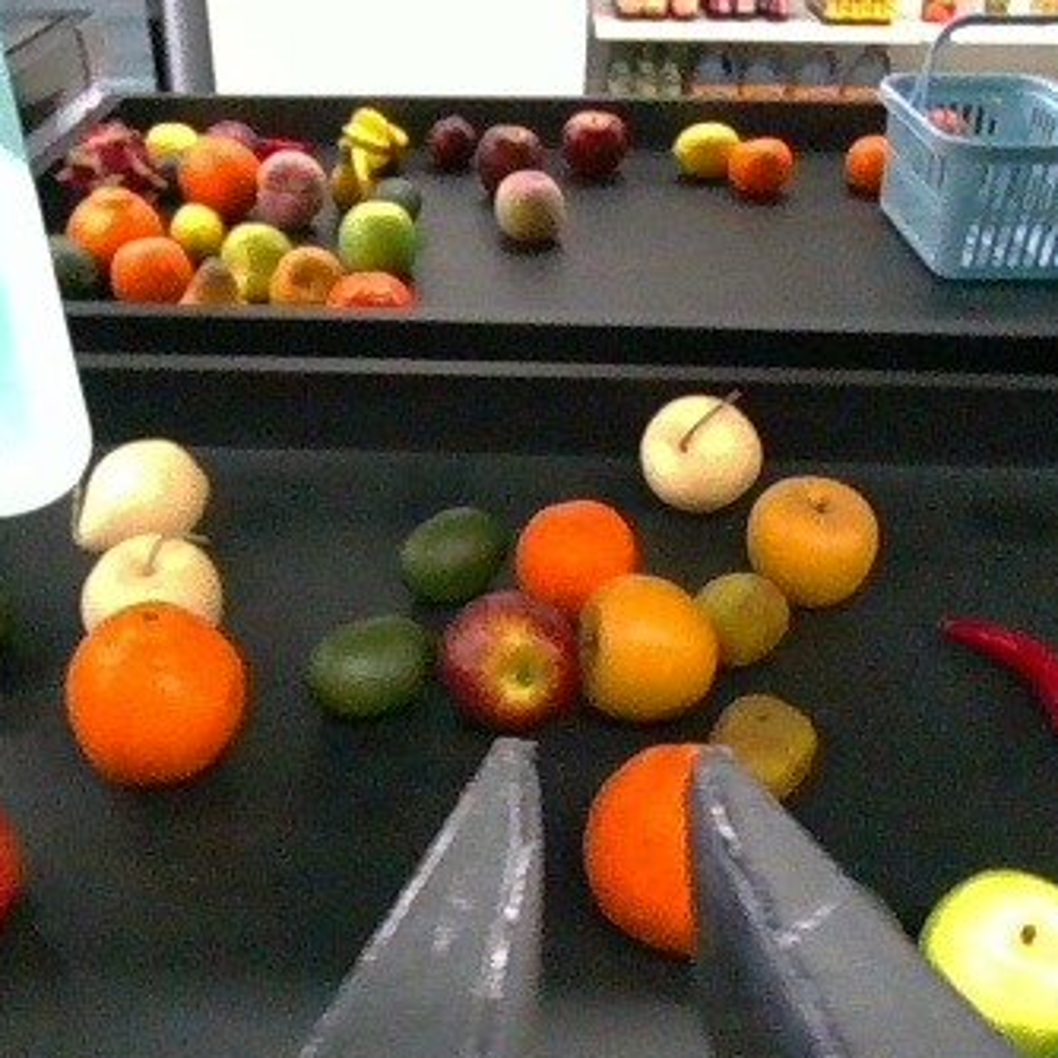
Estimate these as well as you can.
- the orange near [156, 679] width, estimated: 93mm.
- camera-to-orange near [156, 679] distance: 649mm.
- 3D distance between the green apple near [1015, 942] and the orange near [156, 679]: 423mm.
